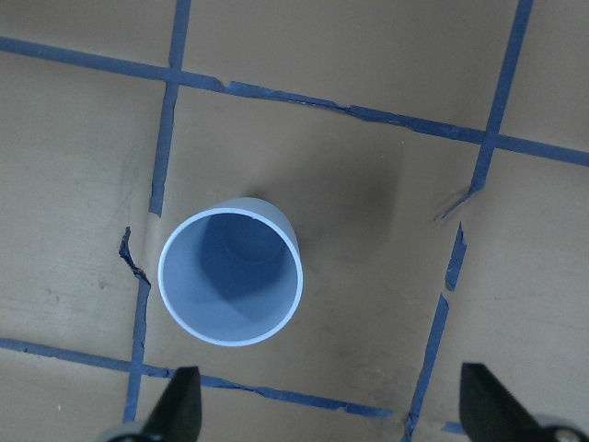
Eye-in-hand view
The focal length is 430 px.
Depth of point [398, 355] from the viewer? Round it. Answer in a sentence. It's roughly 35 centimeters from the lens.
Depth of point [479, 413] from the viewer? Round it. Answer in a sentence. It's roughly 13 centimeters from the lens.
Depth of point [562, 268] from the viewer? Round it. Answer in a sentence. It's roughly 33 centimeters from the lens.
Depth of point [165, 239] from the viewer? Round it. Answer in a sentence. It's roughly 33 centimeters from the lens.
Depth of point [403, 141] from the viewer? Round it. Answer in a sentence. It's roughly 31 centimeters from the lens.
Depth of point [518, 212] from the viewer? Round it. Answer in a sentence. It's roughly 32 centimeters from the lens.
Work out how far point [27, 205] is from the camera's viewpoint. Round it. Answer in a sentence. Its depth is about 33 centimeters.
